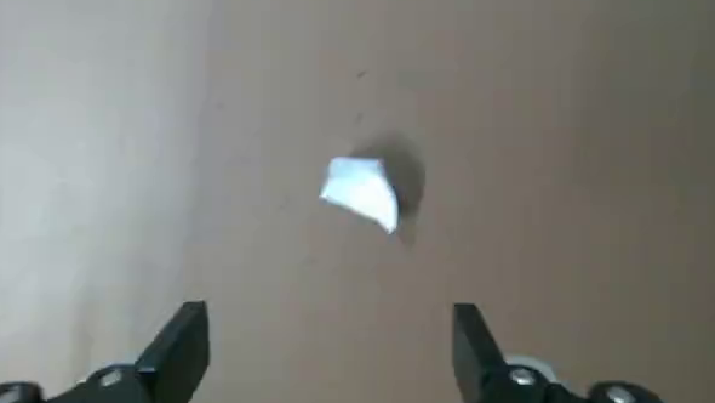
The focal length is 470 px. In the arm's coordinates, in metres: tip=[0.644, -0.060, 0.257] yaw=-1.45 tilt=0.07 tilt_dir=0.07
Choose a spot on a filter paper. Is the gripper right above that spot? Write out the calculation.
Filter paper: at (360, 192)
Going straight down, the gripper lands at: (349, 199)
Error right in the picture ~ 0.010 m
Error up in the picture ~ 0.006 m
Picture right, in the arm's axes = (cos(yaw), sin(yaw)) = (cos(-1.45), sin(-1.45)) = (0.121, -0.993)
Picture up, in the arm's axes = (-sin(yaw), cos(yaw)) = (0.993, 0.121)
Move = error right * picture right + error up * picture up = 0.010 * (0.121, -0.993) + 0.006 * (0.993, 0.121) = (0.007, -0.009) m
Target = tip + move = (0.644, -0.060) + (0.007, -0.009) = (0.651, -0.069) m
Length of the move = sqrt(0.007**2 + (-0.009)**2) = 0.011 m
Lined up (within 0.02 m)? 0.011 < 0.02, so yes
